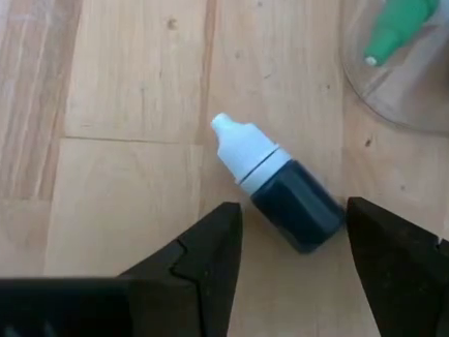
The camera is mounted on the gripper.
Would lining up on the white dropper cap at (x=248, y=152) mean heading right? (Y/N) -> N.
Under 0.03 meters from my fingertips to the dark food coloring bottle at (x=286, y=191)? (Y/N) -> Y.
